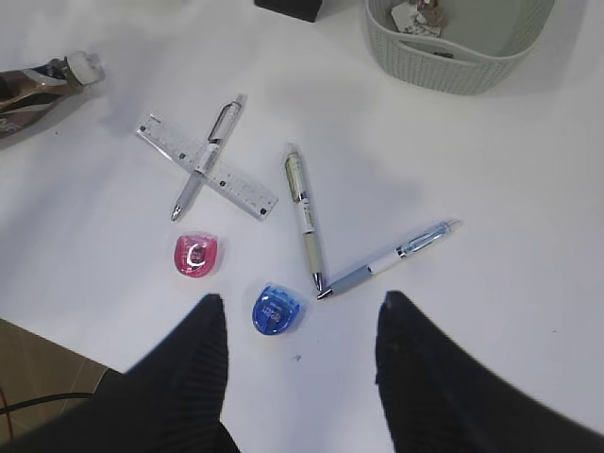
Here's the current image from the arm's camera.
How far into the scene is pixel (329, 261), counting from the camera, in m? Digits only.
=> 0.44
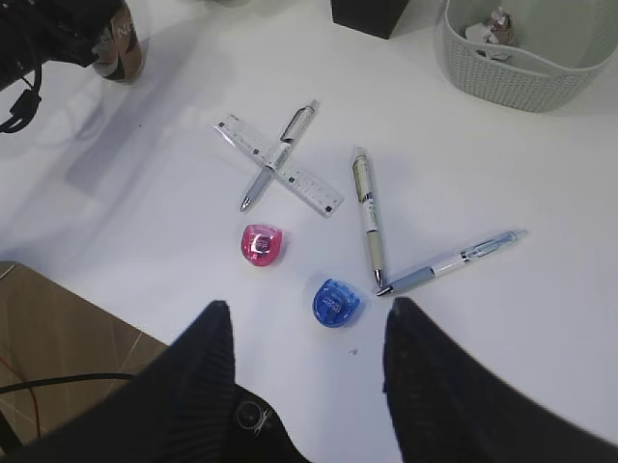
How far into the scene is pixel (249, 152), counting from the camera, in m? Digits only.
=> 0.51
